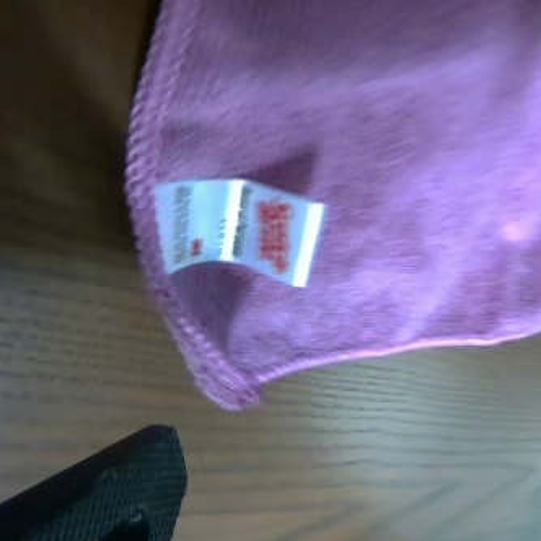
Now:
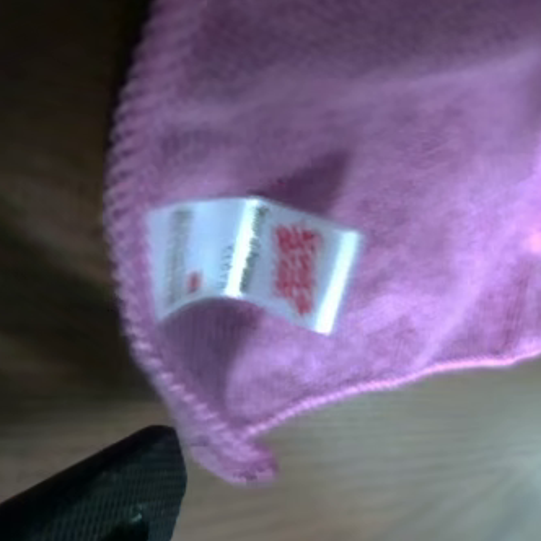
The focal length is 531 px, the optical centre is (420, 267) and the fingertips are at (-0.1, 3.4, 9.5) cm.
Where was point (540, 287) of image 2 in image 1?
[520, 273]
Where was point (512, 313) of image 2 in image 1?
[494, 296]
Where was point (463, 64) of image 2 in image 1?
[404, 71]
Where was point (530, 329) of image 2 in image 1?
[512, 312]
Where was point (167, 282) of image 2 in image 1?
[174, 244]
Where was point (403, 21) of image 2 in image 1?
[343, 38]
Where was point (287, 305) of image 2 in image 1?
[269, 265]
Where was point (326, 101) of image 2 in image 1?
[292, 103]
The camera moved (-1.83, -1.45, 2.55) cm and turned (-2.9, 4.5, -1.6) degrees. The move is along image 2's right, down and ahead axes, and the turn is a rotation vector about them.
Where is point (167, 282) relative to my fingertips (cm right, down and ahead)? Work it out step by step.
Match in image 1: (174, 244)
Lens distortion: small
Corrected for the turn = (174, 244) rotated by (2.9, -4.5, 1.6) degrees = (121, 208)
Shift in y = 208 - 282 = -74 px
Pixels from centre = 208 - 267 = -59 px
Depth = (focal length · move down - pixels from centre · move ahead) / shift = (531 · (-1.45) - (-59) · 2.55) / (-74) = (-769.95 - (-150.45)) / (-74) = -619.5 / (-74) = 8.4 cm
Right of the camera = (x - centre x) · depth / focal length = (167 - 420) · 8.4 / 531 = -4.0 cm
Down from the camera = (y - centre y) · depth / focal length = (282 - 267) · 8.4 / 531 = 0.2 cm
From the fingertips = (right, down, depth) - fingertips = (-4.0, 0.2, 8.4) - (-0.1, 3.4, 9.5) = (-3.9, -3.2, -1.1) cm
Would the fingertips close on that exact spot? no
